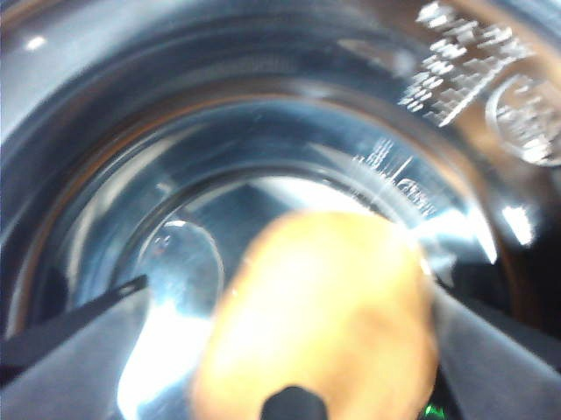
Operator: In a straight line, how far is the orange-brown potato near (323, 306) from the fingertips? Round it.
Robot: It's 5 centimetres.
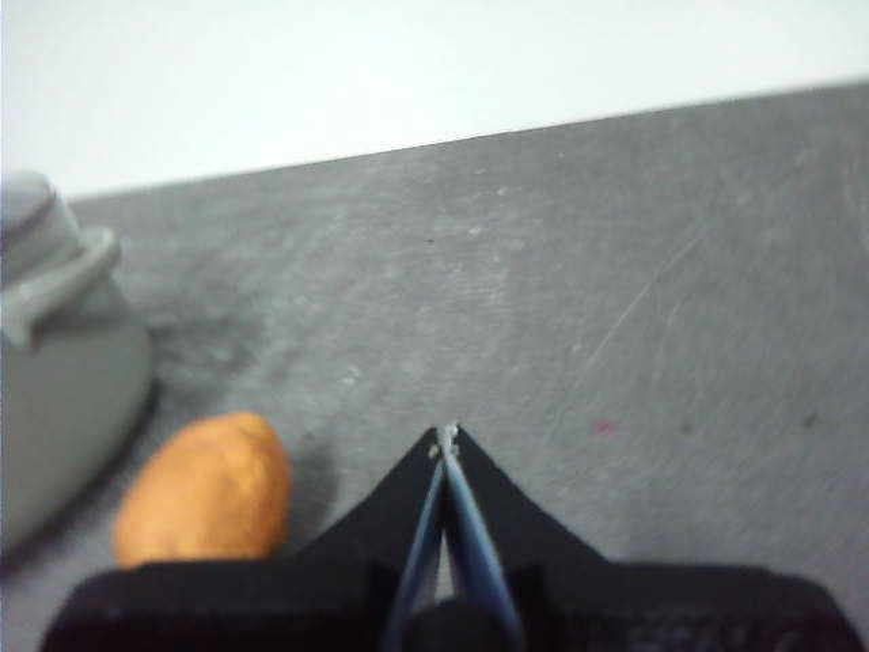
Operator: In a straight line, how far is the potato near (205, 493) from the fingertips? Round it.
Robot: It's 15 centimetres.
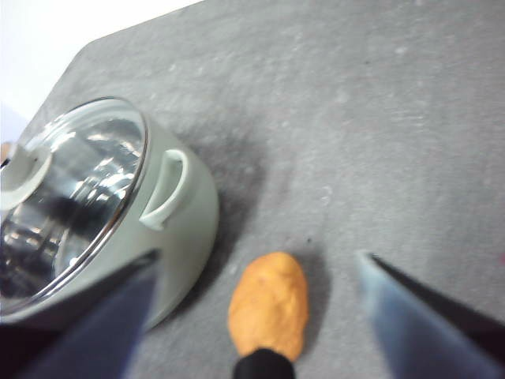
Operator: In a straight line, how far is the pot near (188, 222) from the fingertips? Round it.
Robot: It's 22 centimetres.
